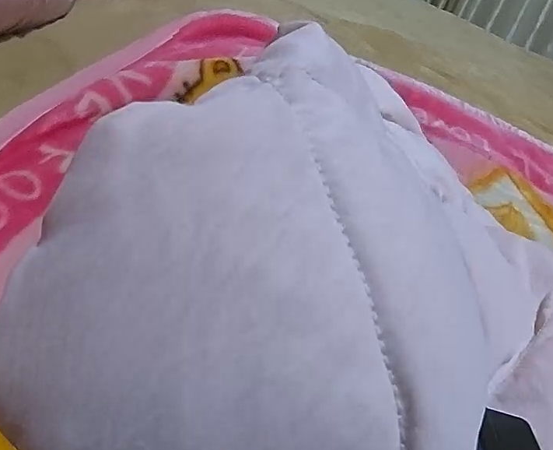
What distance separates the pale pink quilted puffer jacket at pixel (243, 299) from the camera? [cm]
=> 6.1
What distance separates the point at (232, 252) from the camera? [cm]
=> 6.3
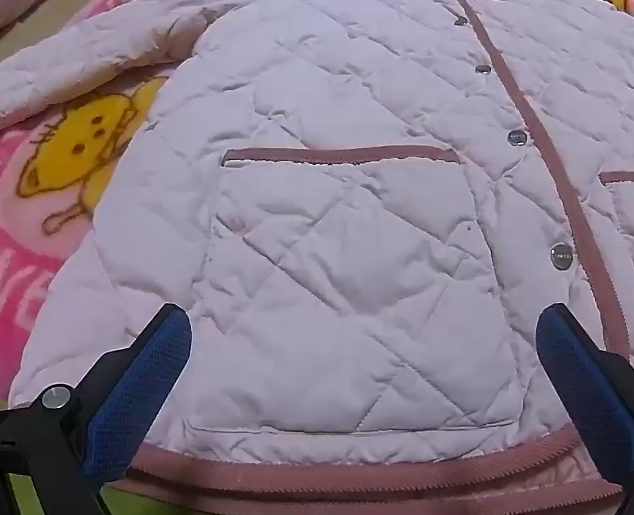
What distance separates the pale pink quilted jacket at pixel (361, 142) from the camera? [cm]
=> 25.4
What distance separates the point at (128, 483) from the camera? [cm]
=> 15.3
